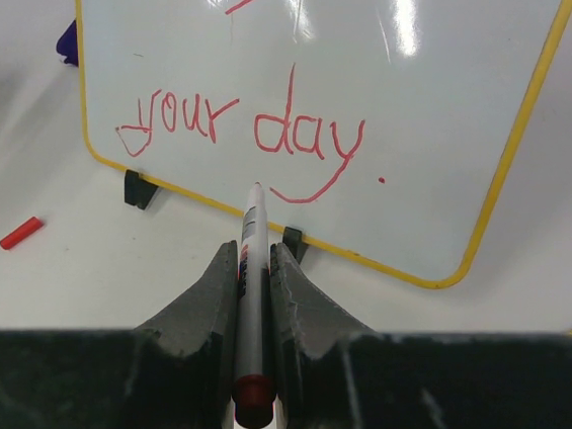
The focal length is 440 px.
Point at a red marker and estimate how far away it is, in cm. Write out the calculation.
Position in the image: (30, 226)
Endpoints: (2, 246), (39, 220)
Apparent size = √((39 − 2)² + (246 − 220)²) = 45 px
True size ≈ 4.1 cm
Depth = focal length × true size / apparent size = 440 × 4.1 / 45 = 40.1 cm
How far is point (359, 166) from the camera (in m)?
0.289
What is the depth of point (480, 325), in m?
0.298
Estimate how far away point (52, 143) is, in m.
0.484
